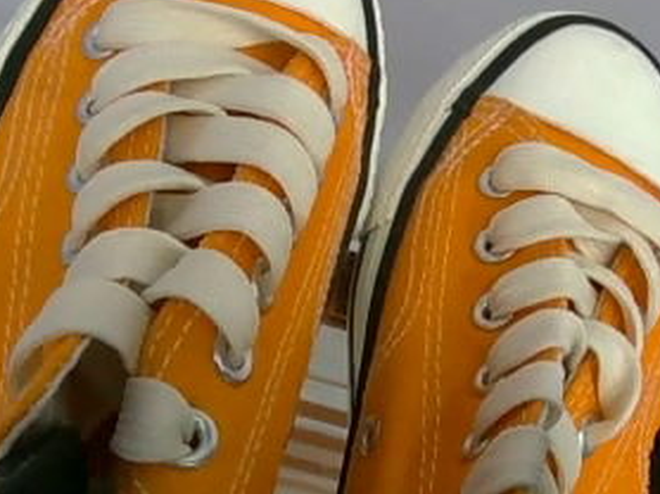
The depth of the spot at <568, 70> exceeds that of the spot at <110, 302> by 2.9 inches.
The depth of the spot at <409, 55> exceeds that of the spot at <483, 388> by 12.8 inches.
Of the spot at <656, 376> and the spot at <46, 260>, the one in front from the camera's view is the spot at <46, 260>.
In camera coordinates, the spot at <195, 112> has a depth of 6.7 inches.
